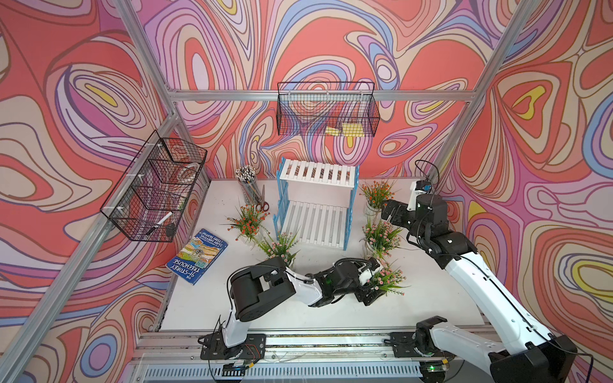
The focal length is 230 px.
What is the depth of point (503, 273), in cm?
79.9
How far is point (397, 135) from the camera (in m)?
1.090
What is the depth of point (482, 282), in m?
0.461
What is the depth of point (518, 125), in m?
0.747
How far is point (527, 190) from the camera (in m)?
0.713
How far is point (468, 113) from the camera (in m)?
0.960
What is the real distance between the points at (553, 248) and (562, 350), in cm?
39.8
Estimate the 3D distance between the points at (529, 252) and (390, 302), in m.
0.448
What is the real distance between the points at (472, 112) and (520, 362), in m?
0.911
